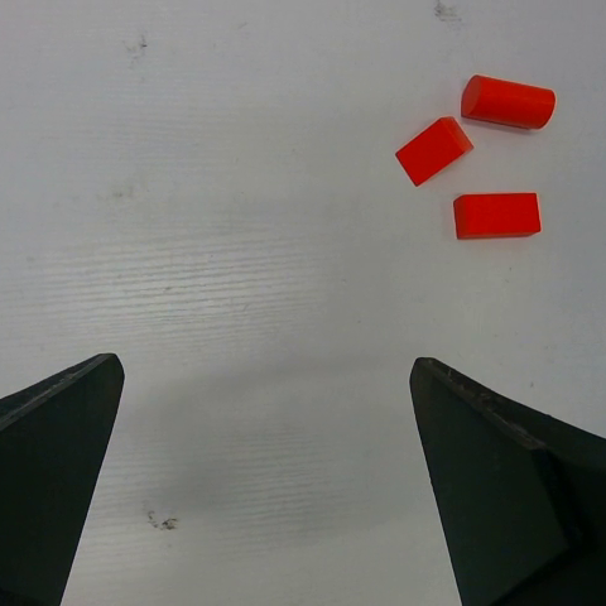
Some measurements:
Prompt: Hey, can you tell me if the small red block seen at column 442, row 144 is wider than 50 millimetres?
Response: Nope

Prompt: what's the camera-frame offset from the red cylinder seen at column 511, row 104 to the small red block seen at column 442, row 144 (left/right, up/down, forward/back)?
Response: Left: 43 millimetres, down: 25 millimetres, back: 2 millimetres

